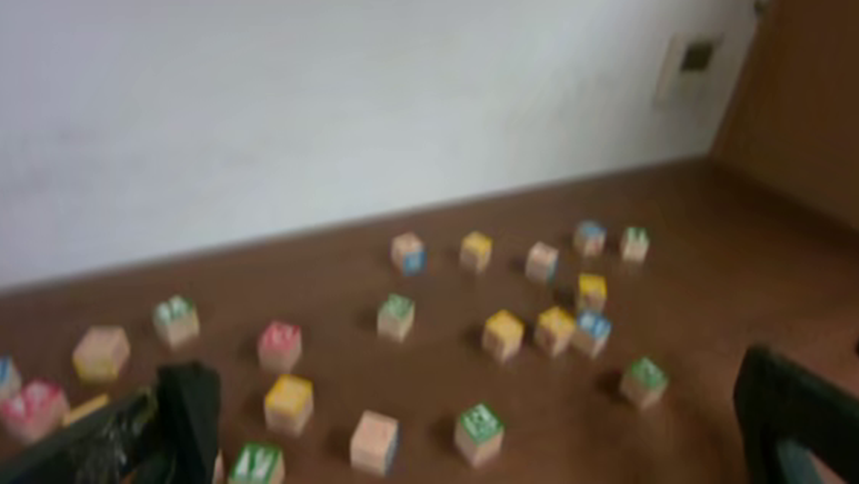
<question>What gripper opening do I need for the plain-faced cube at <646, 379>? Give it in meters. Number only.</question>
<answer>0.044</answer>
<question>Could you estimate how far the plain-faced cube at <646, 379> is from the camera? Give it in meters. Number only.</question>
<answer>0.489</answer>
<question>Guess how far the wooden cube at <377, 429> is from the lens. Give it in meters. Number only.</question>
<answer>0.413</answer>
